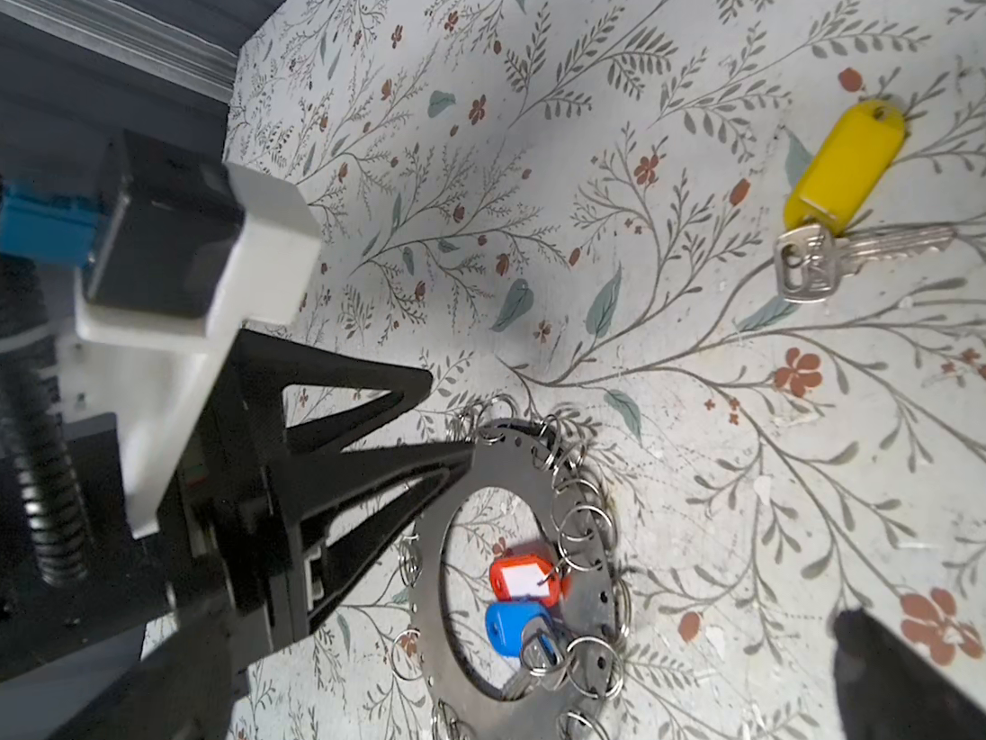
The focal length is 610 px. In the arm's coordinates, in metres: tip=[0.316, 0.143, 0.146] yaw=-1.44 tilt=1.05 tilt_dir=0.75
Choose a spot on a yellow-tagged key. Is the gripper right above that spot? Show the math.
Yellow-tagged key: pixel (863, 143)
Spot straight below the gripper: (842, 578)
Gap right in the image ≈ 0.030 m
Gap up in the image ≈ 0.126 m
Image right, in the arm's axes = (cos(yaw), sin(yaw)) = (cos(-1.44), sin(-1.44)) = (0.130, -0.991)
Image up, in the arm's axes = (-sin(yaw), cos(yaw)) = (0.991, 0.130)
Move = gap right × image right + gap up × image up = 0.030 × (0.130, -0.991) + 0.126 × (0.991, 0.130) = (0.129, -0.013) m
Goal = tip + move = (0.316, 0.143) + (0.129, -0.013) = (0.445, 0.130) m
Distance to move = √(0.129² + (-0.013)²) = 0.130 m
Lined up (within 0.02 m)? 0.130 ≥ 0.02, so no
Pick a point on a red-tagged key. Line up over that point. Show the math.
Red-tagged key: pixel (521, 574)
Spot straight below the gripper: (842, 578)
Gap right in the image ≈ -0.141 m
Gap up in the image ≈ -0.007 m
Image right, in the arm's axes = (cos(yaw), sin(yaw)) = (cos(-1.44), sin(-1.44)) = (0.130, -0.991)
Image up, in the arm's axes = (-sin(yaw), cos(yaw)) = (0.991, 0.130)
Move = gap right × image right + gap up × image up = -0.141 × (0.130, -0.991) + (-0.007) × (0.991, 0.130) = (-0.025, 0.139) m
Goal = tip + move = (0.316, 0.143) + (-0.025, 0.139) = (0.291, 0.282) m
Distance to move = √((-0.025)² + 0.139²) = 0.141 m
Lined up already (within 0.02 m)? 0.141 ≥ 0.02, so no
